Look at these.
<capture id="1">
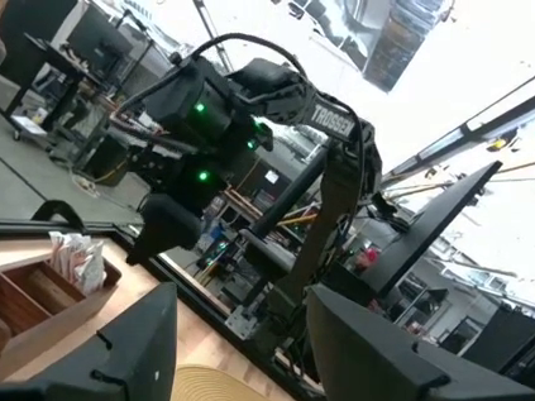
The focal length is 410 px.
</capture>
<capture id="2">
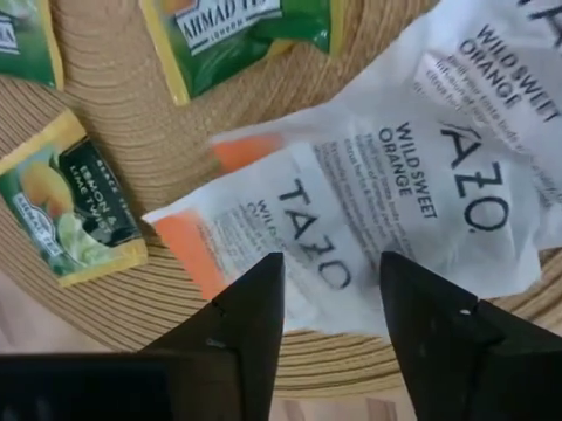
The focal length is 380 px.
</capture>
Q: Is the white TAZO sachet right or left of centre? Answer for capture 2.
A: right
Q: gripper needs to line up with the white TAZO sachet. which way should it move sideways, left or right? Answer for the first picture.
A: left
